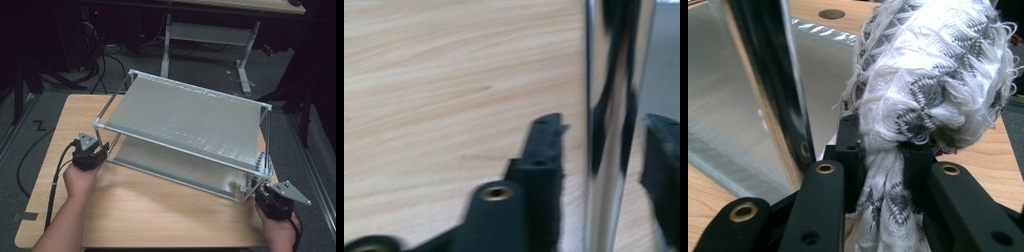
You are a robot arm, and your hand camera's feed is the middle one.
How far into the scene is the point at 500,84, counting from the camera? 24.3 cm
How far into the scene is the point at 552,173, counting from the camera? 7.7 cm
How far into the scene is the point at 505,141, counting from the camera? 20.7 cm
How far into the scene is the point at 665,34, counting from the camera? 25.8 cm
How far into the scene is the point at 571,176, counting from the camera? 18.2 cm
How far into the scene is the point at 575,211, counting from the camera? 16.8 cm
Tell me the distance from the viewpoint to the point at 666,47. 24.6 cm
